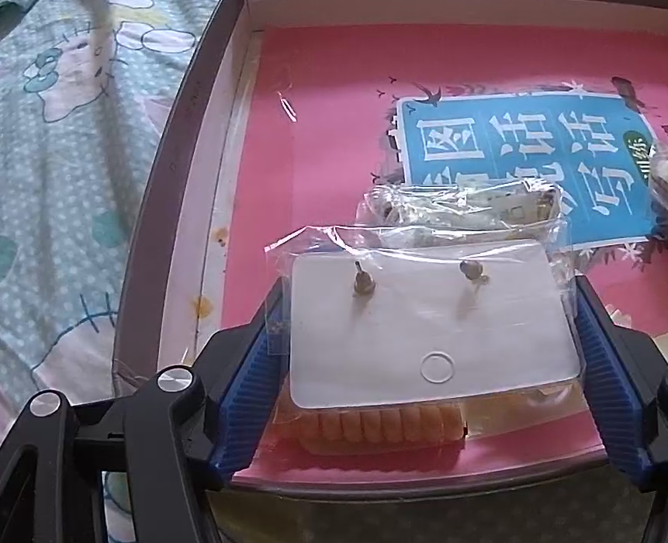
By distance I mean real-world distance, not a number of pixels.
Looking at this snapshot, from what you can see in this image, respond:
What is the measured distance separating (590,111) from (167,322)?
19.4 cm

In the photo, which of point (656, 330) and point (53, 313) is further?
point (53, 313)

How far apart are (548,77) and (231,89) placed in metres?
0.152

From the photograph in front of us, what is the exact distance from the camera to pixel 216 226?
0.176 m

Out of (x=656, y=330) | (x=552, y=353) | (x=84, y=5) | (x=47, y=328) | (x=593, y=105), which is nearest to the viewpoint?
(x=552, y=353)

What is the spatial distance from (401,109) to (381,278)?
114mm

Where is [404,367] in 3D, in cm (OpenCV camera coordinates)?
(1.4, 2.1, 10.1)

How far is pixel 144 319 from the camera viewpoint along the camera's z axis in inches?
5.16

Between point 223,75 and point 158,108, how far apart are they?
36mm

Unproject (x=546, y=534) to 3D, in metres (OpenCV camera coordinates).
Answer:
(0.057, 0.082, 0.118)

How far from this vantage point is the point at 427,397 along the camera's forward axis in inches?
3.82

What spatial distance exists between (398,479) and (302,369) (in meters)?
0.051

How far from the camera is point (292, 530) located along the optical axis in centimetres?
12.6

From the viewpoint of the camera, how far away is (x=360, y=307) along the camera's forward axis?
0.107 metres

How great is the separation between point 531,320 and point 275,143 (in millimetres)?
132

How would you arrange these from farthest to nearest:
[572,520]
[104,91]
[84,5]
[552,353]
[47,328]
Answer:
[84,5] → [104,91] → [47,328] → [572,520] → [552,353]

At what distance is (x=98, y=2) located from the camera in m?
0.262

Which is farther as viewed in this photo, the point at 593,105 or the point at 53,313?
the point at 593,105

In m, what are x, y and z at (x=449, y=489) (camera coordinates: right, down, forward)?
(0.023, 0.050, 0.097)

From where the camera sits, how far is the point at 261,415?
97 millimetres

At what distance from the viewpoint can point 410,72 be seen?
20.9 cm

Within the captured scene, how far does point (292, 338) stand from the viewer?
0.350 feet

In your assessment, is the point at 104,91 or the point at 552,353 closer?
the point at 552,353
